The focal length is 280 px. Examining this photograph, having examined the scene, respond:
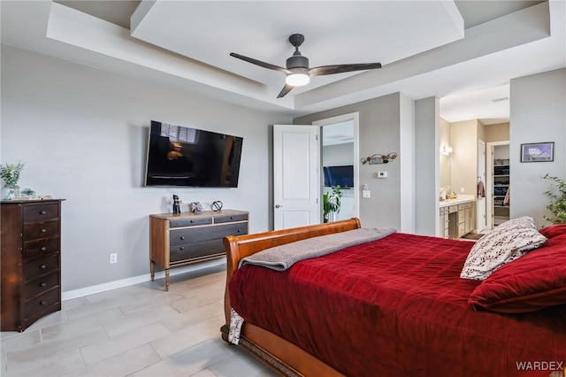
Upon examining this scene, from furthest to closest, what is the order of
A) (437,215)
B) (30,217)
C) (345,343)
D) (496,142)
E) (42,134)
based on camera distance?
(496,142) → (437,215) → (42,134) → (30,217) → (345,343)

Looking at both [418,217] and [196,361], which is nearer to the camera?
[196,361]

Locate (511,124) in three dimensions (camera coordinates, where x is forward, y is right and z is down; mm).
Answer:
(3502, 2812, -789)

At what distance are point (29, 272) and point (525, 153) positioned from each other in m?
5.28

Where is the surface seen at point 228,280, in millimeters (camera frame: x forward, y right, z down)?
(2027, -387, 658)

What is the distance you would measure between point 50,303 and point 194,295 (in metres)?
1.29

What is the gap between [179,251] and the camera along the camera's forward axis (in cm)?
336

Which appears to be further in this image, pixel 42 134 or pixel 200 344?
pixel 42 134

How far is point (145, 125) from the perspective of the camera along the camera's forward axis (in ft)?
12.0

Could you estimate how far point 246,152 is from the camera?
4.72 metres

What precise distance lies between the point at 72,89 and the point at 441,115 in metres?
6.56

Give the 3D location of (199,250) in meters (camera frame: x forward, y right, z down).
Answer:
(3.54, -1.04, 0.77)

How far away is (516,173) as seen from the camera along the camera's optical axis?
3451 mm

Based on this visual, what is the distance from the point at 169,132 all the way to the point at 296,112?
236cm

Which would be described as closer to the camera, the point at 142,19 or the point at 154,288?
the point at 142,19

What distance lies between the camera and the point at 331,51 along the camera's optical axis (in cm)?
309

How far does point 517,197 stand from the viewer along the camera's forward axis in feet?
11.3

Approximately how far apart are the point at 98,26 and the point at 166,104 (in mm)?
1123

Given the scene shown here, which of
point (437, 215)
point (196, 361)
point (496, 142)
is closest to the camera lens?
point (196, 361)

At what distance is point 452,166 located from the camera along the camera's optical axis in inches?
274

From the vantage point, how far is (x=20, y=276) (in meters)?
2.37

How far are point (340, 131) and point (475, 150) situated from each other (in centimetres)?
310

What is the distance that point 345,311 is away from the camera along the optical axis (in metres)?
1.36
